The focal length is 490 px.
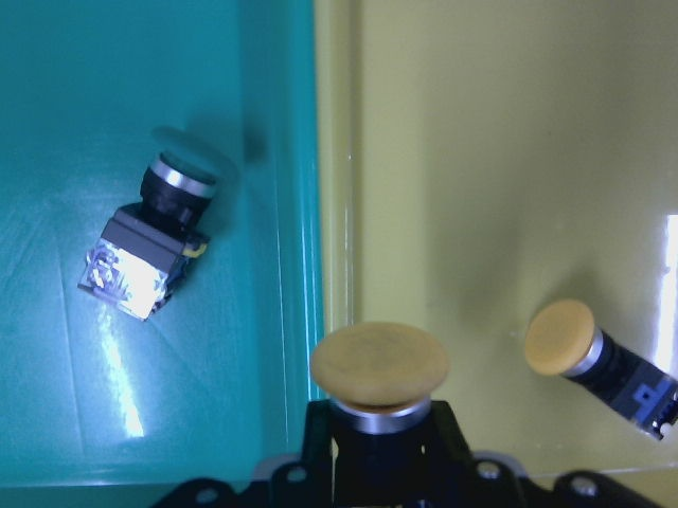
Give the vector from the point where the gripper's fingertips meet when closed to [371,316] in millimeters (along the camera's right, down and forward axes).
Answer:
(4, -25, 93)

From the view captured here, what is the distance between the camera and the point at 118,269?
0.209 m

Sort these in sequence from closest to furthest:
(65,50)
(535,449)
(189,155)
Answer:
(189,155) → (65,50) → (535,449)

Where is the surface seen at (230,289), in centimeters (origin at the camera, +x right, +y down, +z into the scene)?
(-5.5, 1.7, 24.3)

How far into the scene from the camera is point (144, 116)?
22.8 cm

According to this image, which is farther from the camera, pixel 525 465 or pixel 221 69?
pixel 525 465

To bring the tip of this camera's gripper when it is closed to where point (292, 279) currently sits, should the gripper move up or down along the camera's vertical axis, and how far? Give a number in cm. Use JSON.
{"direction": "up", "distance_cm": 4.6}

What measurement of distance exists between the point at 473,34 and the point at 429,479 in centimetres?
19.7

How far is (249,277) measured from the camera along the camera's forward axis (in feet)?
0.796

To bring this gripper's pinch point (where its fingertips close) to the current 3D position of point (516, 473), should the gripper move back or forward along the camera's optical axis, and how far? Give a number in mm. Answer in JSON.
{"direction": "back", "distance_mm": 38}

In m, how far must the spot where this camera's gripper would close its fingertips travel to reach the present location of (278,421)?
0.107

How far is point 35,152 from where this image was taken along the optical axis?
22.8 cm

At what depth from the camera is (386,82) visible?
23.4 cm

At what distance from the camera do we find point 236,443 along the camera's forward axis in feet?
0.840

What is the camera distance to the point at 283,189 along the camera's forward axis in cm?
23.0

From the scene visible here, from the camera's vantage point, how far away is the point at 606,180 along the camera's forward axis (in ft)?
0.821

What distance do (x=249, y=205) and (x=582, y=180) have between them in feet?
0.548

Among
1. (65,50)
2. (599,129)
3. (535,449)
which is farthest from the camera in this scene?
(535,449)

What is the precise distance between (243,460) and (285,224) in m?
0.127

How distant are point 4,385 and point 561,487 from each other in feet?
0.847

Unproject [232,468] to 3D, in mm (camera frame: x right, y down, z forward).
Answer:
(-57, 112, 258)

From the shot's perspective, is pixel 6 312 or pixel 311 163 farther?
pixel 6 312

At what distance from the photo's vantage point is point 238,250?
0.789ft

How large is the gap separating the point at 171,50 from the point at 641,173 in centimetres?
23.8

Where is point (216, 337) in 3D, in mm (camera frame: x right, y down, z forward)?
(-62, 42, 247)

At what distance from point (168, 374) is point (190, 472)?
0.055 m

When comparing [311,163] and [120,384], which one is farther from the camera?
[120,384]
